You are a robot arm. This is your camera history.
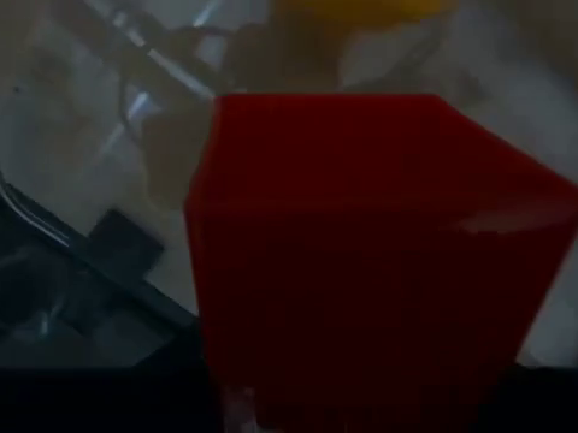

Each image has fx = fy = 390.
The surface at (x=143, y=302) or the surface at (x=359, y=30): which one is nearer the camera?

the surface at (x=359, y=30)

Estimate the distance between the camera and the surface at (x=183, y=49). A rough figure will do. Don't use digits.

twelve centimetres

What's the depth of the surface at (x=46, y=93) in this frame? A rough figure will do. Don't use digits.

thirteen centimetres

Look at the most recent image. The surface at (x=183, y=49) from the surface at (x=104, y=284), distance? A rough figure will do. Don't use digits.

nine centimetres

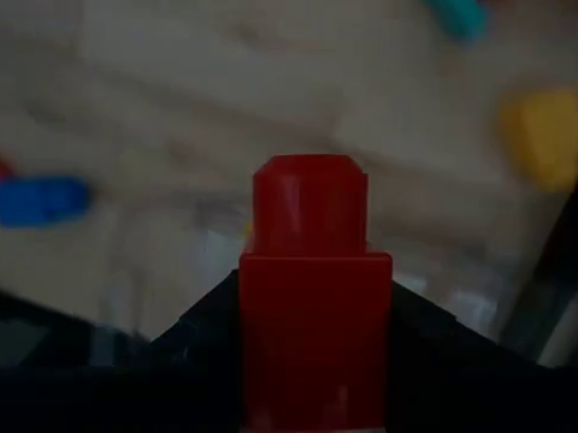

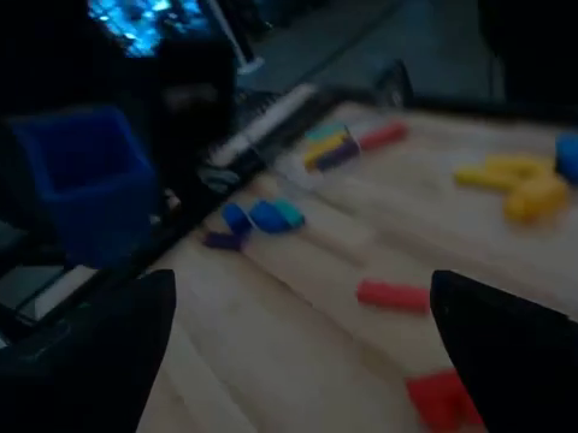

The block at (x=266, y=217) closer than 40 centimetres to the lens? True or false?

false

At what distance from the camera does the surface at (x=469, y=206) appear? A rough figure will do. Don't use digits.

forty-nine centimetres

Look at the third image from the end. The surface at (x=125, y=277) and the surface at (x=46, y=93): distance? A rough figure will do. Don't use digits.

seven centimetres

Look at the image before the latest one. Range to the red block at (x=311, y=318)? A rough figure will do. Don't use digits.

eight centimetres

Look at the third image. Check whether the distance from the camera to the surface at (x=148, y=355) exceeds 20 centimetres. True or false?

false

